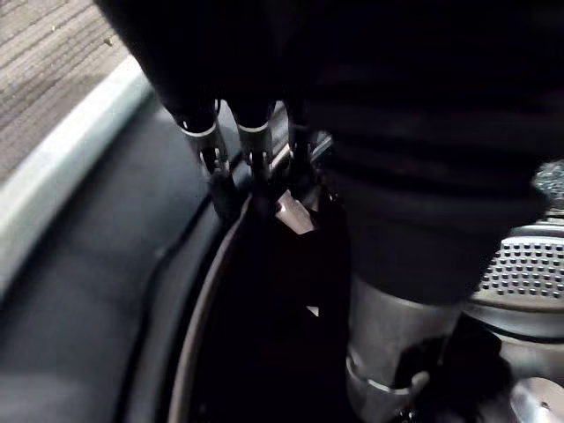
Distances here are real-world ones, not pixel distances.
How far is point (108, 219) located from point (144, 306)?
52 mm

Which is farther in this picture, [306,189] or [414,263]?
[306,189]

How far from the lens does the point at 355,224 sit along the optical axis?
0.064m

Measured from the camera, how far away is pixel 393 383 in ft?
0.265

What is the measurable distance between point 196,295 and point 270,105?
0.077 meters

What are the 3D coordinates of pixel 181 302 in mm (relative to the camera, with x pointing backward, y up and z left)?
(-99, -31, 39)

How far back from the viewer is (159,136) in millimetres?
118

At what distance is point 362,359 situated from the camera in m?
0.082

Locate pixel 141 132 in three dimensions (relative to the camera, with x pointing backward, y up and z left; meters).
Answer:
(-0.115, 0.037, 0.063)

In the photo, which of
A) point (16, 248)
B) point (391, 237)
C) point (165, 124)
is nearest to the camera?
point (391, 237)

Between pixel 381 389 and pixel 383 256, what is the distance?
0.159 ft

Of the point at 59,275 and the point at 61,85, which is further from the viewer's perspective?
the point at 61,85

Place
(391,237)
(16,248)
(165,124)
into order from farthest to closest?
(165,124) > (16,248) > (391,237)

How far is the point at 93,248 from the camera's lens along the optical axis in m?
0.100

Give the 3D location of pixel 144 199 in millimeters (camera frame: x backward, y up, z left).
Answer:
(-110, 8, 59)

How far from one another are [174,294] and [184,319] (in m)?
0.010

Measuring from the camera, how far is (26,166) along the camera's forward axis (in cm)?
9.8

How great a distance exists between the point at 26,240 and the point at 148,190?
0.041 m

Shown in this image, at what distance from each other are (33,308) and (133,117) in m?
0.082

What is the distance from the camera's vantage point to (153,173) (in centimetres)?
11.4

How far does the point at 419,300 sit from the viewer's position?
0.217ft

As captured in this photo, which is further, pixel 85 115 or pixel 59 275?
pixel 85 115

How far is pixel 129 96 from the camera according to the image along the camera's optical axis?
0.116 meters
